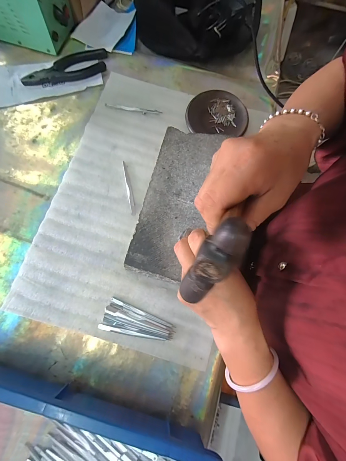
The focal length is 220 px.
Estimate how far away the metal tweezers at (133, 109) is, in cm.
41.1
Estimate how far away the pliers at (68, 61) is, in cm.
42.2
